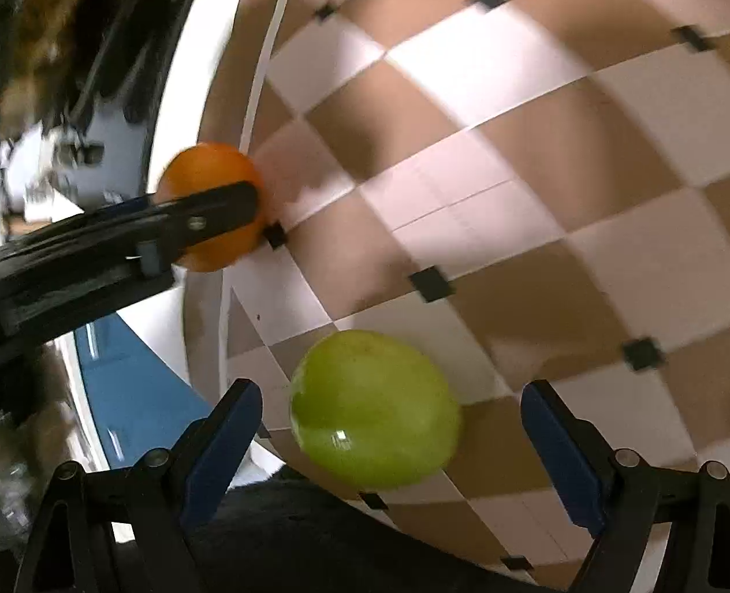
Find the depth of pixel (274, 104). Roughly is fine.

about 0.16 metres

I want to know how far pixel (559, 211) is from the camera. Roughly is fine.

about 0.10 metres

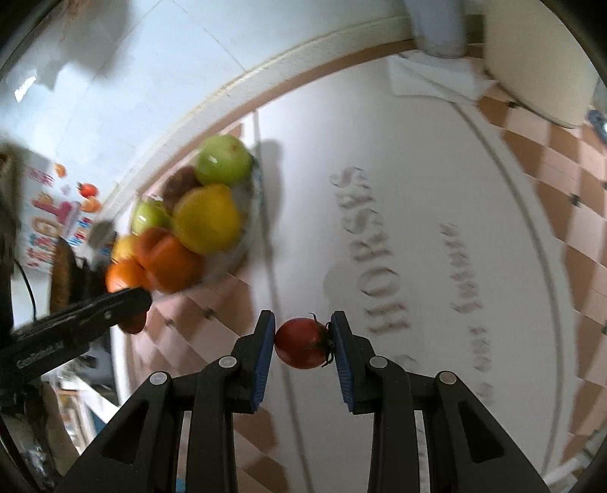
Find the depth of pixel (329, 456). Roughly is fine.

about 0.14 metres

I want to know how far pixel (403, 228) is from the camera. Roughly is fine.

about 0.16 metres

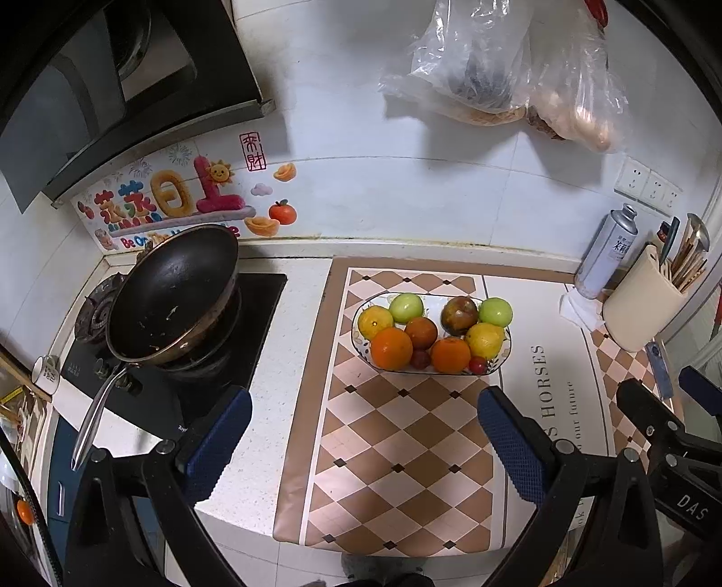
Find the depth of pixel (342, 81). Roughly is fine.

about 0.32 metres

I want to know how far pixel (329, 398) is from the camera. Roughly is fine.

about 0.41 metres

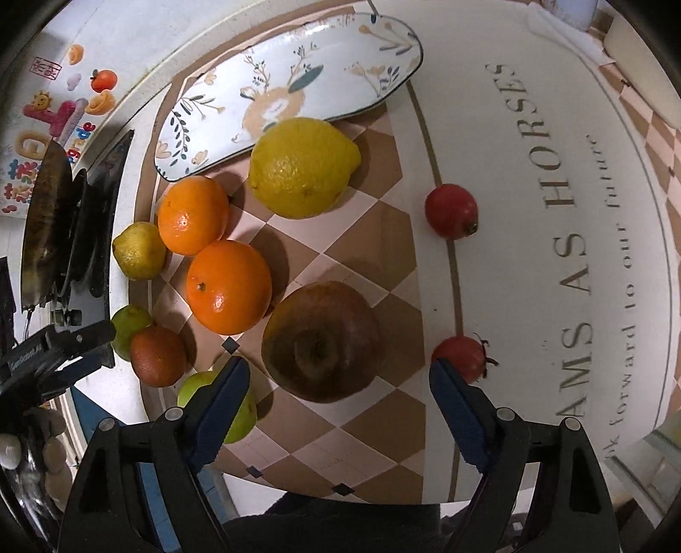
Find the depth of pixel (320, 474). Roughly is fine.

about 0.16 metres

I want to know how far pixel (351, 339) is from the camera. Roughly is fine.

about 0.11 metres

